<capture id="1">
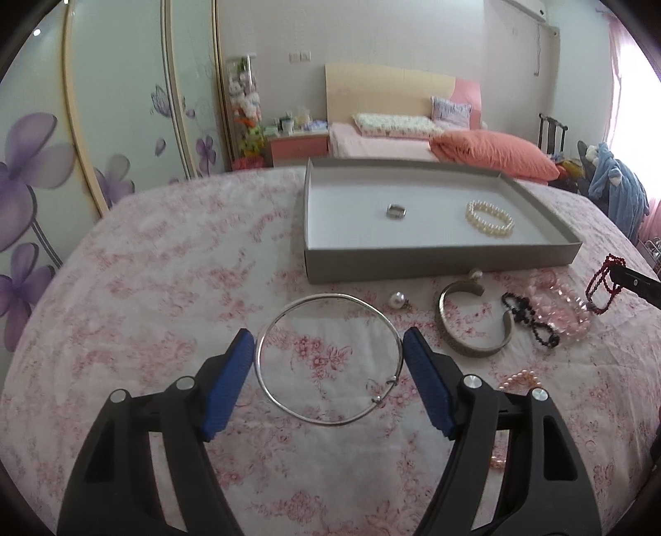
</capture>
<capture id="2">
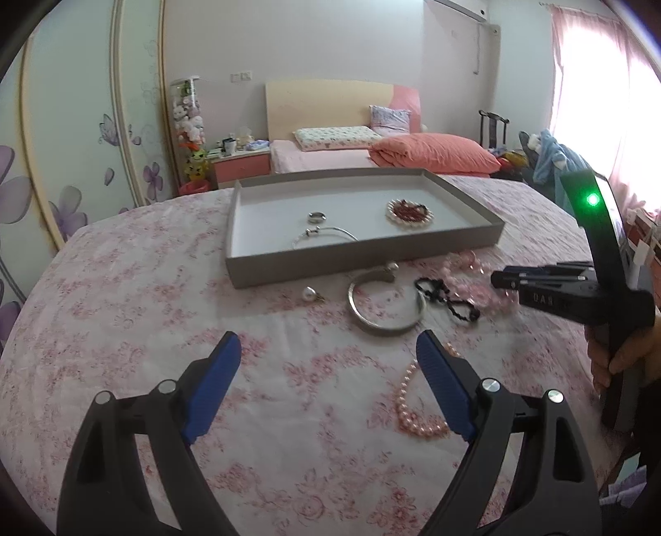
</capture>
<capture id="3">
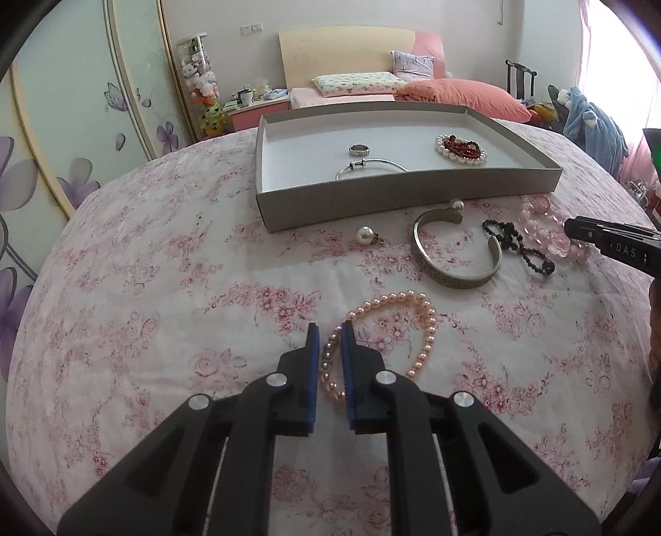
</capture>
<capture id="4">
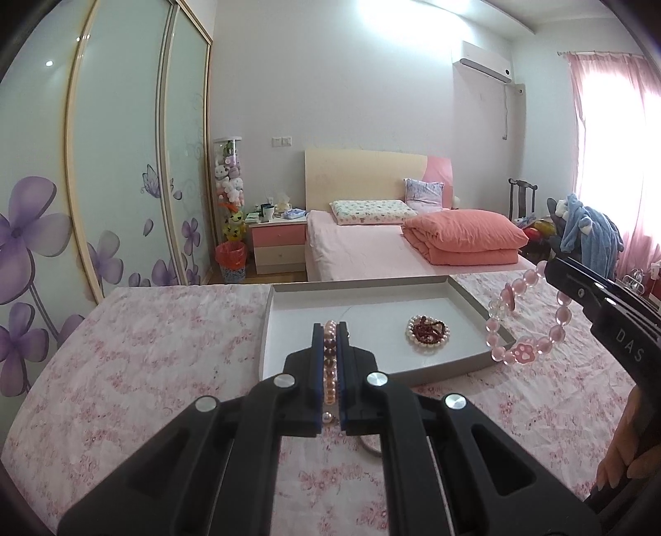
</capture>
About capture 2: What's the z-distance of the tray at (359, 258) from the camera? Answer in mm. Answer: It's roughly 237 mm from the lens.
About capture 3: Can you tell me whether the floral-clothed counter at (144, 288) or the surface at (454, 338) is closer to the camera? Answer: It looks like the surface at (454, 338) is nearer.
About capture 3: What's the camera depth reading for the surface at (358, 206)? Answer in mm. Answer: About 180 mm.
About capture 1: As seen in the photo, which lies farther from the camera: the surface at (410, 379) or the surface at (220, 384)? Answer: I think the surface at (410, 379).
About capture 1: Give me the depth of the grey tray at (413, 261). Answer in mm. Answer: The camera is 192 mm from the grey tray at (413, 261).
